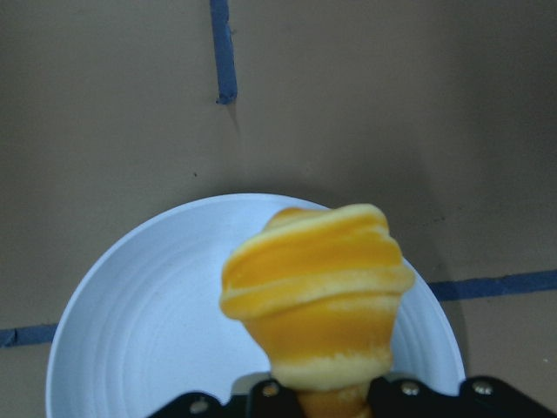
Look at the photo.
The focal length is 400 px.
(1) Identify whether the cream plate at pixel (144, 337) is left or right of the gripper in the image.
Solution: left
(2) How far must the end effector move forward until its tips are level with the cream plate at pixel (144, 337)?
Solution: 56 mm
